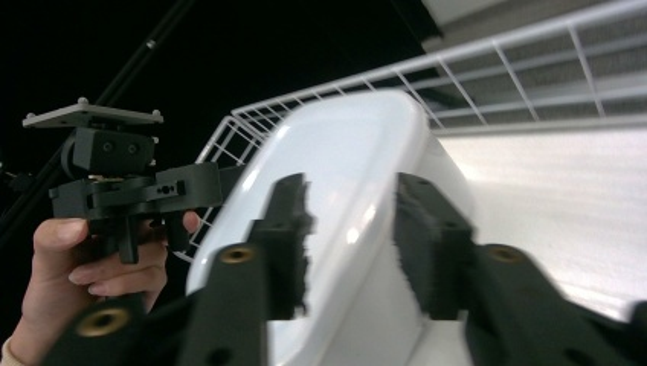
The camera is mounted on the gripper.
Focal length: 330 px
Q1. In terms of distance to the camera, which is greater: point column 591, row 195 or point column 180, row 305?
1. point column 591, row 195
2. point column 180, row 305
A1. 1.

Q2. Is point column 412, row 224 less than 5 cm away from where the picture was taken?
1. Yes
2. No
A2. 2.

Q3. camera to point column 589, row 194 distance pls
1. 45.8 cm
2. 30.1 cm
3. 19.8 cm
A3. 2.

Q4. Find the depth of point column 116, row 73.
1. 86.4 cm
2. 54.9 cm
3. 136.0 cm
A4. 1.

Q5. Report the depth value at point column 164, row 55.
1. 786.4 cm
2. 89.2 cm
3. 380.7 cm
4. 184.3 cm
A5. 2.

